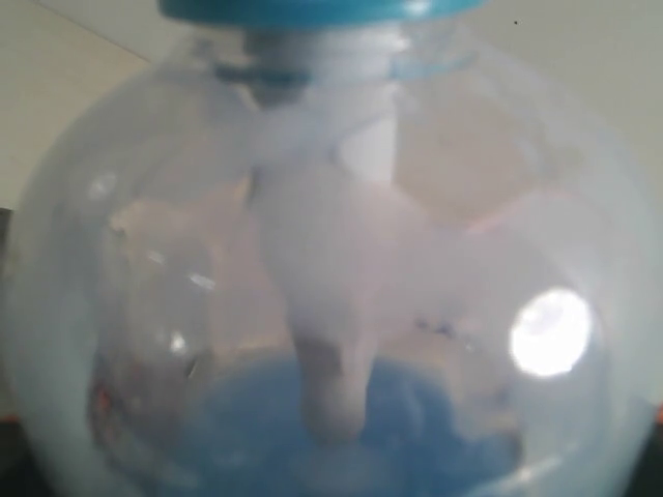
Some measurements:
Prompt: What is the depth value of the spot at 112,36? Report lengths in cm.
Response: 53.1 centimetres

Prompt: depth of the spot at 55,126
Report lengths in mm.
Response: 404 millimetres

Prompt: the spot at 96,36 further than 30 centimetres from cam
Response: yes

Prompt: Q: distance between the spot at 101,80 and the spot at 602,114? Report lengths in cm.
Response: 43.9 centimetres

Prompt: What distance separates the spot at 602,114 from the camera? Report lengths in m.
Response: 0.370 metres

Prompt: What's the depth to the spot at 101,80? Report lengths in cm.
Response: 49.6 centimetres

